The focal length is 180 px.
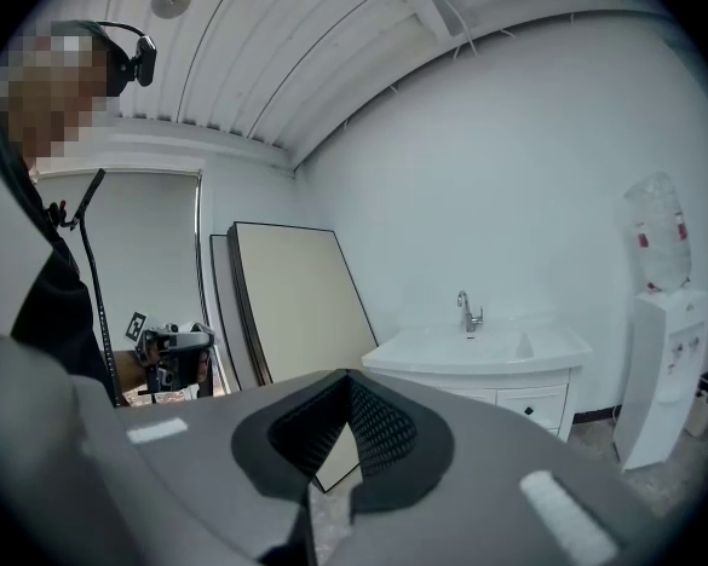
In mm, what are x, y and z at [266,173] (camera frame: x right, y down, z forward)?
(-968, -1219, 1737)

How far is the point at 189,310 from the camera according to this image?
120.7cm

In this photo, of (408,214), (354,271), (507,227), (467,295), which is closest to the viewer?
(507,227)

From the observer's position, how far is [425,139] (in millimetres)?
1082

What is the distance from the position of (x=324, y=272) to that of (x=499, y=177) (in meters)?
1.387

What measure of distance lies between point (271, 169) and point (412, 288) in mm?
1976

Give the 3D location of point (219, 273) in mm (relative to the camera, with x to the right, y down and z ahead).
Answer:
(-988, -65, 1166)

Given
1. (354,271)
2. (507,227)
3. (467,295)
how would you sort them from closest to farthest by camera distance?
(507,227) → (467,295) → (354,271)

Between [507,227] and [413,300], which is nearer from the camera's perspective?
[507,227]

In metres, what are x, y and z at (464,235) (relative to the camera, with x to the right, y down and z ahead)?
(0.695, -0.301, 1.032)

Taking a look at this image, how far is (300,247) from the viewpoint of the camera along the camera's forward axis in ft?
4.548

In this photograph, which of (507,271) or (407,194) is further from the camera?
(407,194)

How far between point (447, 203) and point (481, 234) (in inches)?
11.68

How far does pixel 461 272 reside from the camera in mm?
1066

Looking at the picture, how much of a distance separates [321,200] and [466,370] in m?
1.892

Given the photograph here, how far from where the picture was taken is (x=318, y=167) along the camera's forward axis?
1805 millimetres

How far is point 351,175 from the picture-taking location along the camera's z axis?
1.540m

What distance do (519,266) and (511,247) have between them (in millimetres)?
122

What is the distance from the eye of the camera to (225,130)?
1254 mm

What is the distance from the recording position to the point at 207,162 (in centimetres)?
126.6

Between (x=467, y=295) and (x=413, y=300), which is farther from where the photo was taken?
(x=413, y=300)

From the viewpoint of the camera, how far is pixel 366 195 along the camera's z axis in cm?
147.1

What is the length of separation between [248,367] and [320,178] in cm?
190.7
